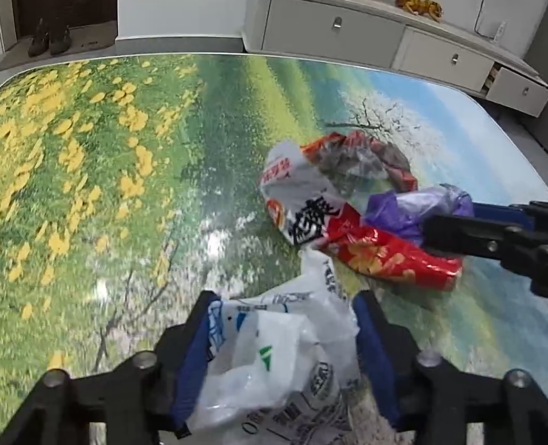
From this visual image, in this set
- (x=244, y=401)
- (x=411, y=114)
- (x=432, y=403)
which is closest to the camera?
(x=432, y=403)

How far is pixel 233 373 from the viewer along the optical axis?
3.56 inches

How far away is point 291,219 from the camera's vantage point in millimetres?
155

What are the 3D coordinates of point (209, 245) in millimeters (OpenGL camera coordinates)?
(-32, -11, -154)

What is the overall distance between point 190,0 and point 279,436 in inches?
59.76

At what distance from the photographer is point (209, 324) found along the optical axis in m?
0.098

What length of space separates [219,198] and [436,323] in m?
0.133

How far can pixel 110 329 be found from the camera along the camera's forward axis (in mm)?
119

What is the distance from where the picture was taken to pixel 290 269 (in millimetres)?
153

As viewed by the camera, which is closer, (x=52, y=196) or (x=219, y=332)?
(x=219, y=332)

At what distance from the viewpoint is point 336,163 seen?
17.7 centimetres

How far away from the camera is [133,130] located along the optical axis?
0.202m

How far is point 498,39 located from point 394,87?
1832 mm

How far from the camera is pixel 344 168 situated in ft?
0.583

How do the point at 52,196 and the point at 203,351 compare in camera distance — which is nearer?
the point at 203,351

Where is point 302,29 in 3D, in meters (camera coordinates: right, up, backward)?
(0.102, 0.726, -1.056)

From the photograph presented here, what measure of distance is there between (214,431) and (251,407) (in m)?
0.016

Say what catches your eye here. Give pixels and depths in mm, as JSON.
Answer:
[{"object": "red snack bag", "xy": [375, 253], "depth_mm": 145}, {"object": "white plastic bag", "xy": [276, 378], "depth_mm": 86}, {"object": "landscape-printed table", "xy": [55, 173], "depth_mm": 168}, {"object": "purple wrapper", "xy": [418, 208], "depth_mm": 151}, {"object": "white TV cabinet", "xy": [344, 27], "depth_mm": 1064}]
